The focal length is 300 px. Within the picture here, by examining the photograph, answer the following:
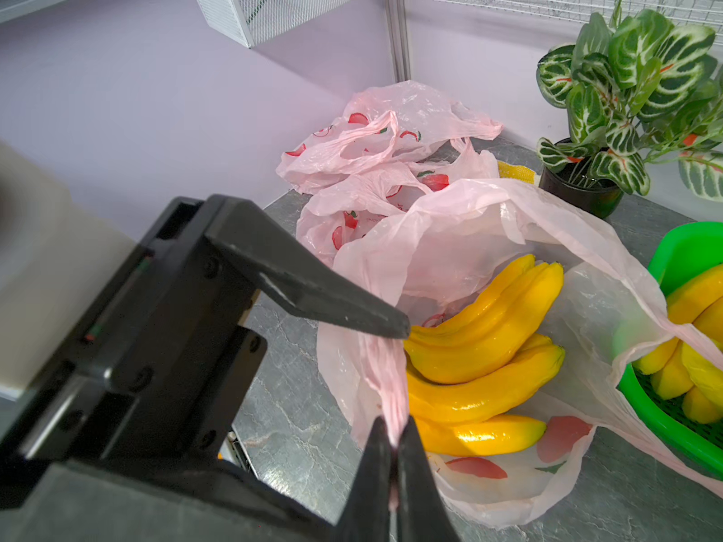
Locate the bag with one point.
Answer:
[461,235]

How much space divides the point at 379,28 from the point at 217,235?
794 mm

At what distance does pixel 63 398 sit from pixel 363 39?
804mm

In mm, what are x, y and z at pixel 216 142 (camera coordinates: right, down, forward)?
(-274, -231, 605)

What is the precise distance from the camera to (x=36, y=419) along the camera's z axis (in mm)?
77

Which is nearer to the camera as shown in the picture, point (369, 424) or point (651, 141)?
point (369, 424)

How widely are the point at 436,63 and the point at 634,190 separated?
1.963 ft

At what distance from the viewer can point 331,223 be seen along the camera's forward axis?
0.491 metres

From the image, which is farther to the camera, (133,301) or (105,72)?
(105,72)

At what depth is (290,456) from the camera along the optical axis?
0.401 meters

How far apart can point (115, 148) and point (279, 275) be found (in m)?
0.582

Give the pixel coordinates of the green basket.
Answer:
(714, 229)

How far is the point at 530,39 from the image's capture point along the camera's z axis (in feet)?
1.640

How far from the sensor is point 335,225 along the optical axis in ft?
1.625

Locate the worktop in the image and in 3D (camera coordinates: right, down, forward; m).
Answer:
(291, 422), at (-0.091, 0.190, 0.423)

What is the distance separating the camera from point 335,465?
15.04 inches

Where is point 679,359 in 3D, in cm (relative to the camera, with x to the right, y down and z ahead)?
(35.1, 9.2, 30.4)

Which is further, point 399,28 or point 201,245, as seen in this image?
point 399,28

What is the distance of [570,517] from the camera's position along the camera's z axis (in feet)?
0.988

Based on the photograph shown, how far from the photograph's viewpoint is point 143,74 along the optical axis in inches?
19.35
